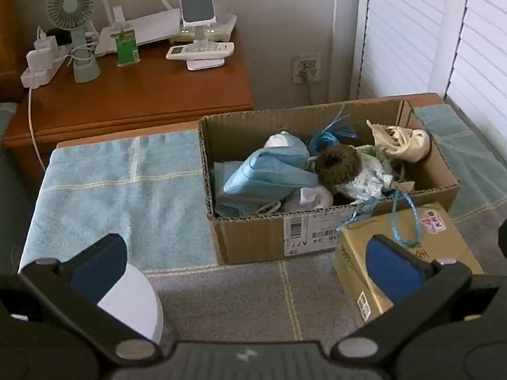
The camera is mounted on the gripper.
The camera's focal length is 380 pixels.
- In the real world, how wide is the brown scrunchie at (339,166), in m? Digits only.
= 0.043
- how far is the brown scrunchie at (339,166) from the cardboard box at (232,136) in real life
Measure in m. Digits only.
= 0.121
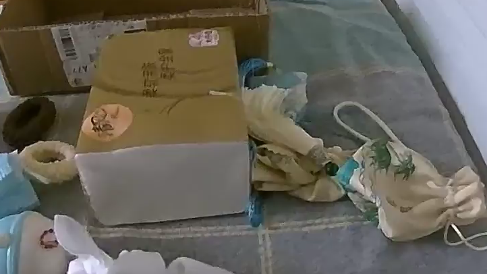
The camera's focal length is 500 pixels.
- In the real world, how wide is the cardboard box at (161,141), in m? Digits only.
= 0.092
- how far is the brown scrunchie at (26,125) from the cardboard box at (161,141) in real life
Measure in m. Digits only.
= 0.161
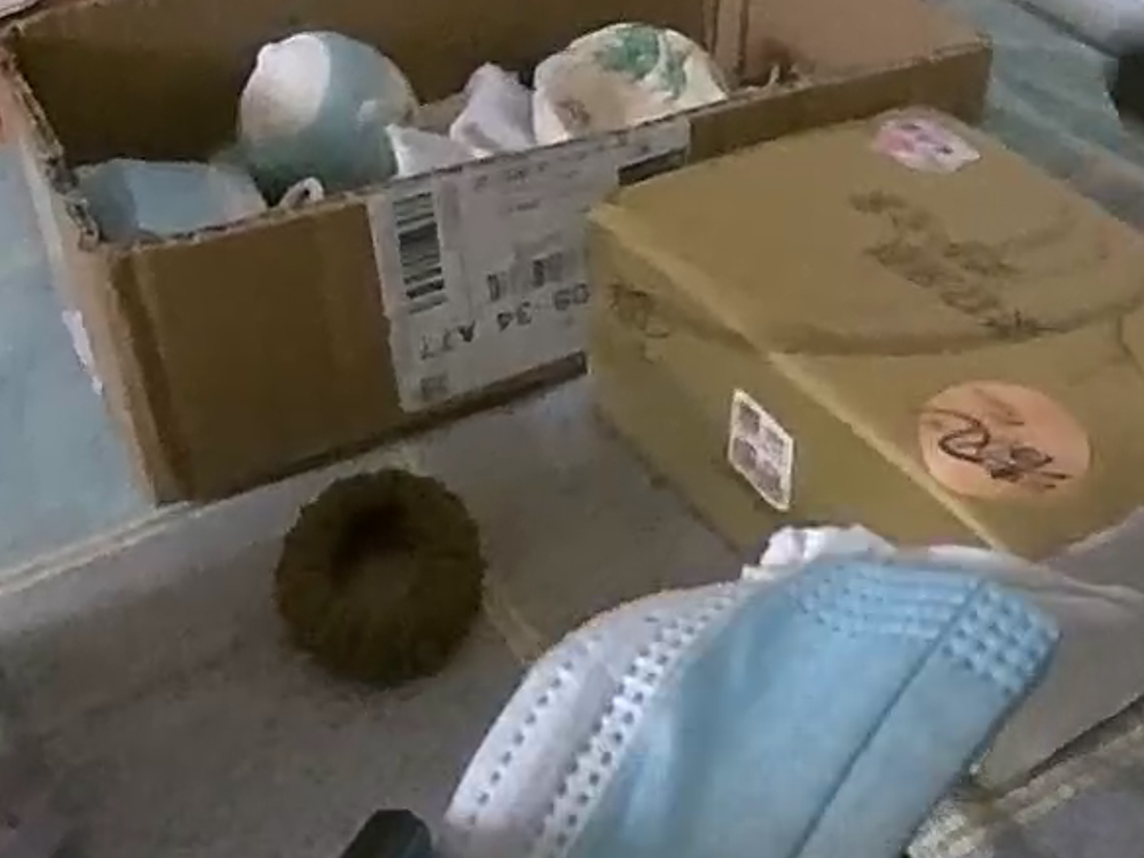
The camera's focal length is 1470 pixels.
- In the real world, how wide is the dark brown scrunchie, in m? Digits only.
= 0.042
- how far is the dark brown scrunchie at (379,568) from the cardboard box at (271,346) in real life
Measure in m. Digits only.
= 0.052
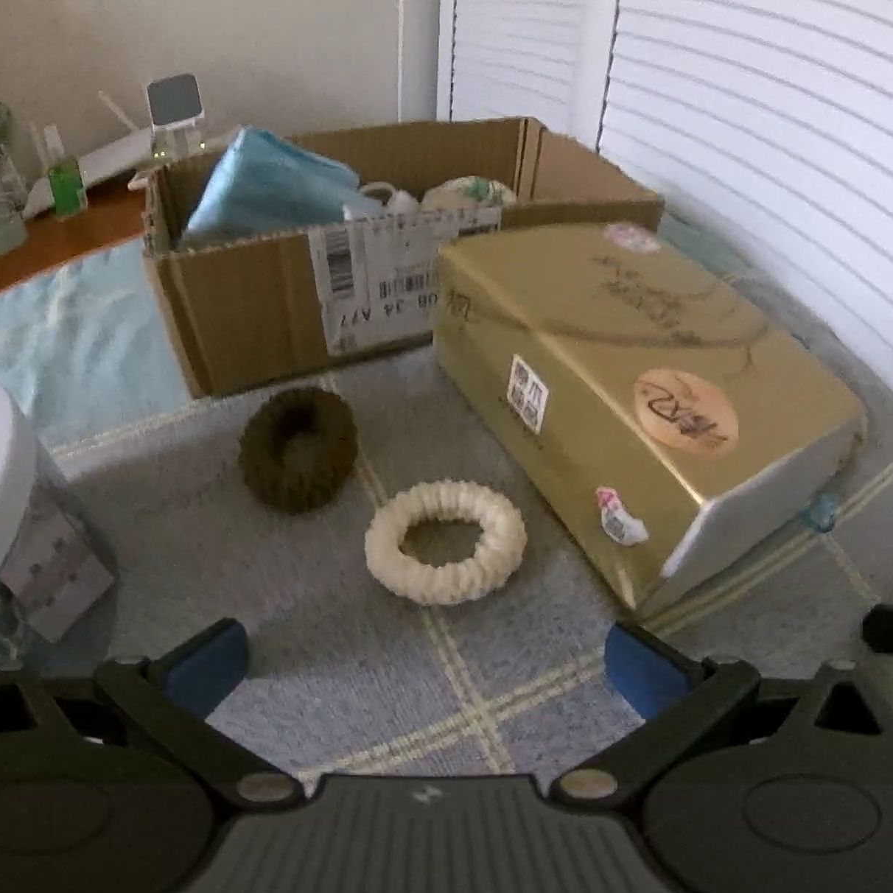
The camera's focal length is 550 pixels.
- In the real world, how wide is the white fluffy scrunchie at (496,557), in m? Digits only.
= 0.048
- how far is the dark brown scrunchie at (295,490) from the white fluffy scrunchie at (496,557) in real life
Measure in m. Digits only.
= 0.067
